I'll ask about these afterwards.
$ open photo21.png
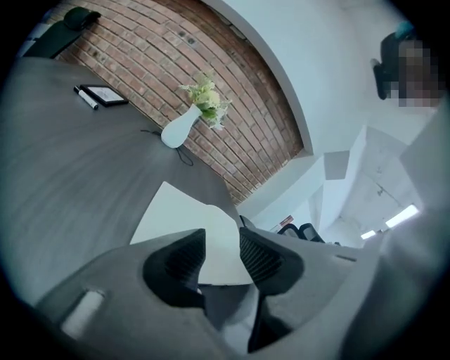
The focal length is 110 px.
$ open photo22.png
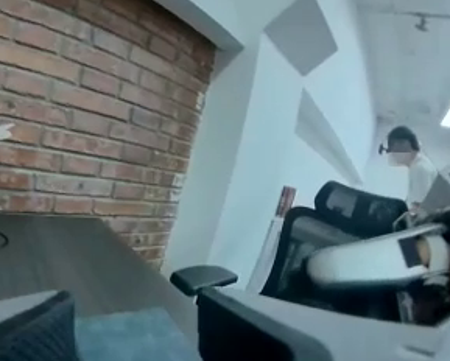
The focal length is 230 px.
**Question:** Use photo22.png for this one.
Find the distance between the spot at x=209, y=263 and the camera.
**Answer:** approximately 83.7 centimeters

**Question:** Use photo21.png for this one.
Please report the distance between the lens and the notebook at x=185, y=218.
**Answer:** approximately 22.7 centimeters

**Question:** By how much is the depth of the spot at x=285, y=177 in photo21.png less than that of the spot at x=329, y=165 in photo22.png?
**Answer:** 189.6 centimeters

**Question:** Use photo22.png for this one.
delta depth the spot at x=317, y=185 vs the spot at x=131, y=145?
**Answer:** approximately 176.3 centimeters

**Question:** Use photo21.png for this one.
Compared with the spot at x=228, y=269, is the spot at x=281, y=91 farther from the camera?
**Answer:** yes

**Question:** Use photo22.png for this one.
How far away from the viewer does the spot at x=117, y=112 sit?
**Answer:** approximately 60.6 centimeters

